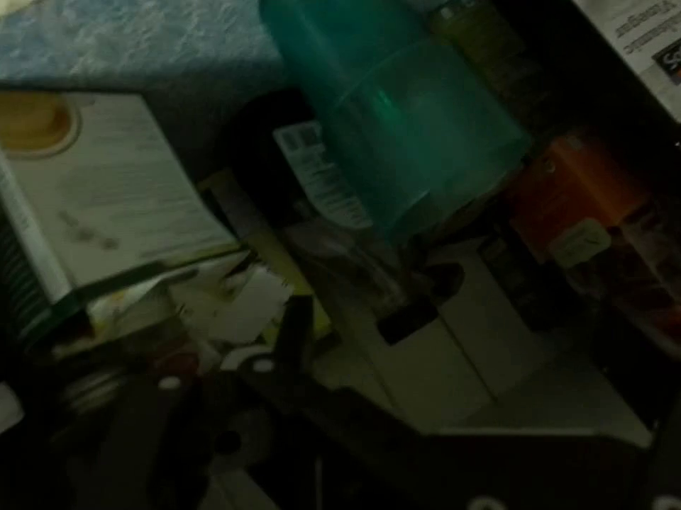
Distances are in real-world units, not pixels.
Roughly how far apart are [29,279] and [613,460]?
0.703ft

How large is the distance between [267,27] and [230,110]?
0.243 ft

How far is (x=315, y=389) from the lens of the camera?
10.0cm

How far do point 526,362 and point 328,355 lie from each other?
18.9cm

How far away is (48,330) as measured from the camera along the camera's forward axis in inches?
8.06

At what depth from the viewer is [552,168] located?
33.3 centimetres

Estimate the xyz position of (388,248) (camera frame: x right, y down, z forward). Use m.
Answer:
(0.034, -0.004, 0.367)

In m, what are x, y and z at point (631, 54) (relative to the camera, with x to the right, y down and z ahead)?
(0.146, -0.101, 0.259)

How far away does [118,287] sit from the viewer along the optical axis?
8.29 inches

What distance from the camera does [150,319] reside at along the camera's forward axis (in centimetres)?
23.3

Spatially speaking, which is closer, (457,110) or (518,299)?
(457,110)

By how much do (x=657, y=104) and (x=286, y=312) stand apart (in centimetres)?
22.4

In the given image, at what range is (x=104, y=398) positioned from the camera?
0.228m

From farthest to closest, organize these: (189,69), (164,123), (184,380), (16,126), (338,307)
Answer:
(338,307), (164,123), (189,69), (16,126), (184,380)

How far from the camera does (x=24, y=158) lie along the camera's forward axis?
22.0 centimetres

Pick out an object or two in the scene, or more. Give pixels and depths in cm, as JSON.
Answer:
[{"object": "white box", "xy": [109, 184], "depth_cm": 23.7}, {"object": "orange package", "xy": [578, 191], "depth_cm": 32.1}, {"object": "balsamic vinegar bottle", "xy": [677, 57], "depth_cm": 25.5}]

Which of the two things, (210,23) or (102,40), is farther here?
(210,23)

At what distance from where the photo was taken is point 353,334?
0.443m
